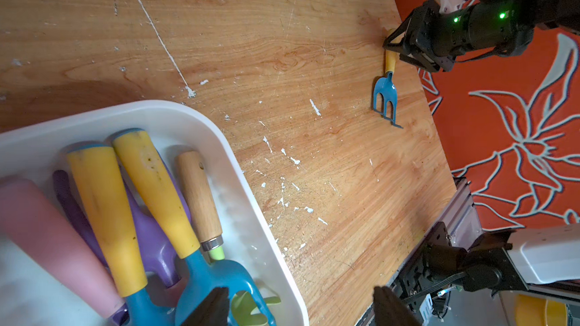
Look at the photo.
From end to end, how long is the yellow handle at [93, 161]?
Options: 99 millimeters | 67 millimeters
99 millimeters
